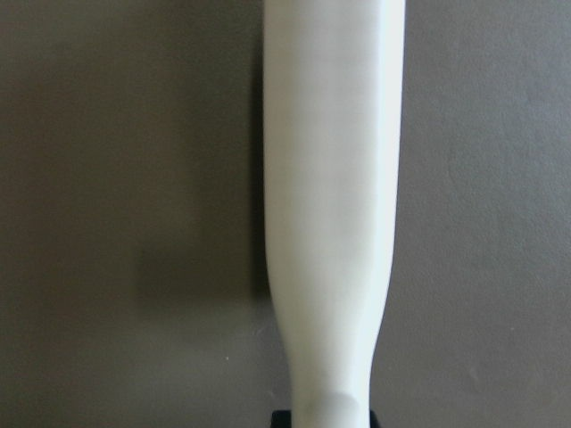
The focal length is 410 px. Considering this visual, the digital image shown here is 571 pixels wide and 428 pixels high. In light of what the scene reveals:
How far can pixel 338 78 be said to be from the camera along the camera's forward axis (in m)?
0.115

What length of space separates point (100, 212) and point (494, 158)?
0.567 ft

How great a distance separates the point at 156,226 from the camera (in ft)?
0.591

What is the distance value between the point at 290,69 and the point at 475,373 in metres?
0.159

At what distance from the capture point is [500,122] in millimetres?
178

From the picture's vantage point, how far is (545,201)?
0.182 metres

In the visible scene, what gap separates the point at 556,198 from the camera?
0.182 m

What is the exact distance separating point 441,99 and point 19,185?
0.607ft

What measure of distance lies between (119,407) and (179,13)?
17.6 cm

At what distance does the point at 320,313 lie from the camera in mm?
122

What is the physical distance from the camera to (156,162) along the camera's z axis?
17.7 centimetres

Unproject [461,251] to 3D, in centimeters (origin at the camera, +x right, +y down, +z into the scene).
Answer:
(7.8, 1.7, 18.3)

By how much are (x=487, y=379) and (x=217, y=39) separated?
193mm

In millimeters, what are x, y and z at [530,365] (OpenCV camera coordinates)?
(112, 70, 189)

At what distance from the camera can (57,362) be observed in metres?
0.185

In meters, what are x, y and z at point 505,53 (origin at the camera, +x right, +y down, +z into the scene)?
(0.093, -0.068, 0.175)

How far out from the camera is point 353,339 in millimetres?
123

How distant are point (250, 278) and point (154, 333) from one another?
50mm
